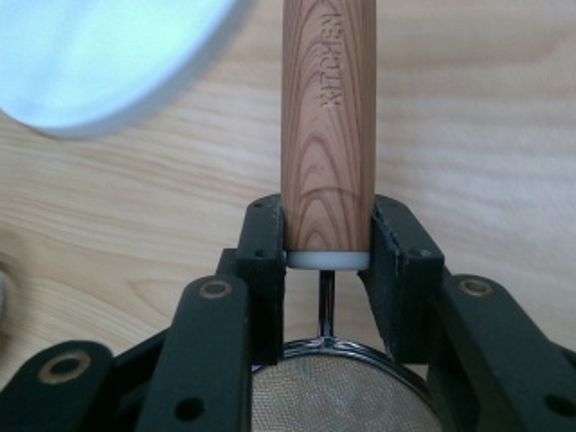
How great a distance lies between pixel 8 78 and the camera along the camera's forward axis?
232mm

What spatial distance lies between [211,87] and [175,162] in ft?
0.13

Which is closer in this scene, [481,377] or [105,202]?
[481,377]

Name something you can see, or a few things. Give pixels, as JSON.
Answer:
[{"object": "mesh bowl", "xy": [339, 398]}]

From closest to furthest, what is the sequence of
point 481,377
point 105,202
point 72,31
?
point 481,377 < point 105,202 < point 72,31

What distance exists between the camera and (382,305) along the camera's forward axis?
3.35 inches

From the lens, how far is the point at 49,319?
0.19 m

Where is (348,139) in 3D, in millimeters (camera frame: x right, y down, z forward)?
(15, -18, 94)

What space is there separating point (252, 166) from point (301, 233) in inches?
3.14

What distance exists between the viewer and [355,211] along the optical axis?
94 mm

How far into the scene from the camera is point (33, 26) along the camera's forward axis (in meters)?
0.23

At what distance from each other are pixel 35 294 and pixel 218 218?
111 mm

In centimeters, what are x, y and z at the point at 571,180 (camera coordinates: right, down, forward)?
(9.1, -1.1, 12.2)

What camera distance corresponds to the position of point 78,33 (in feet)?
0.72

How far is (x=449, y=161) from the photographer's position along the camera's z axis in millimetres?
137

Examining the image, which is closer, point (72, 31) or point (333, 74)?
point (333, 74)

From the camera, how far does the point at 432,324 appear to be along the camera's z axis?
0.249 feet

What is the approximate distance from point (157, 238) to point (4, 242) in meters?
0.10
